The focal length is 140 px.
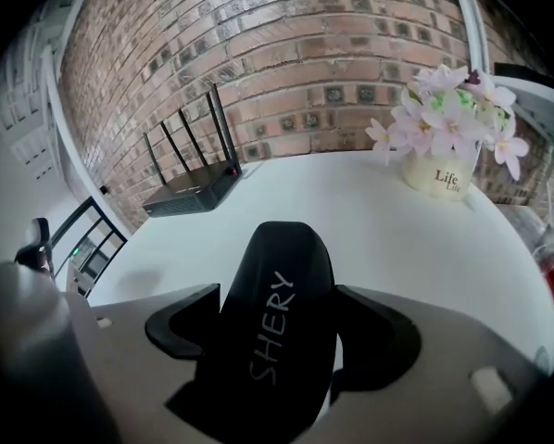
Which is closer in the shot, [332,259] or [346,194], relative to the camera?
[332,259]

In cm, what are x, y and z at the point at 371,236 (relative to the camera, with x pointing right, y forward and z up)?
(10.7, 14.1, -1.7)

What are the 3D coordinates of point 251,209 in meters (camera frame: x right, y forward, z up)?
(-0.042, 0.225, 0.021)

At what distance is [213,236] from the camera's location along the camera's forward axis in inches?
7.74

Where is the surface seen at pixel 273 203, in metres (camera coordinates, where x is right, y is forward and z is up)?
(-0.005, 0.223, 0.030)

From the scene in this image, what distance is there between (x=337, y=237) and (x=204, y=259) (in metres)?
0.170

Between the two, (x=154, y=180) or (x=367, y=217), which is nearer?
(x=367, y=217)

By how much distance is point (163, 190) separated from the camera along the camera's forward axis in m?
0.300

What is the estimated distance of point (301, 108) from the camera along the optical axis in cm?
28.5

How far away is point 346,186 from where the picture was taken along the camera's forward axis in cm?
21.5

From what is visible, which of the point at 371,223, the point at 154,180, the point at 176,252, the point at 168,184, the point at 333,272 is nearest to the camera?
the point at 333,272

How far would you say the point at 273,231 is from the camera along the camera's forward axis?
0.117 metres

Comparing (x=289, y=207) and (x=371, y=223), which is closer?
(x=371, y=223)

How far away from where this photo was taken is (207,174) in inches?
10.97

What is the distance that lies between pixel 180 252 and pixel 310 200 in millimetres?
219

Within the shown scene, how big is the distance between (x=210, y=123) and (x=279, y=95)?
8.81 inches

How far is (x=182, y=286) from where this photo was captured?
0.147 meters

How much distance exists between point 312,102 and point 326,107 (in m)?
0.036

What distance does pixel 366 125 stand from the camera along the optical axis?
27.1 centimetres

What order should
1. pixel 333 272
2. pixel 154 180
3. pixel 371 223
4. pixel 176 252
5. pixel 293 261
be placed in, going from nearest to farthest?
pixel 293 261 → pixel 333 272 → pixel 371 223 → pixel 176 252 → pixel 154 180

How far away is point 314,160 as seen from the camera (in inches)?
12.49

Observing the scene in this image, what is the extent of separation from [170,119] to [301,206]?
54.6 centimetres

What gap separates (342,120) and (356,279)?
358 millimetres
